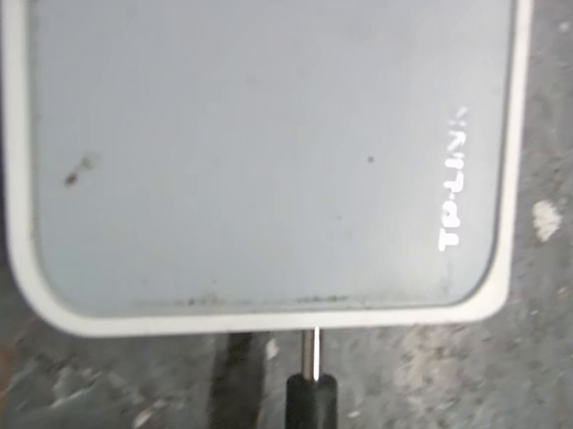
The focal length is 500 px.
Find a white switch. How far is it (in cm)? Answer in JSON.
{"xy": [259, 66], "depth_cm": 7.3}
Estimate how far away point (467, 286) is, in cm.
8.2
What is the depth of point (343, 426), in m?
0.10
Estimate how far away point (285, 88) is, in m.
0.07
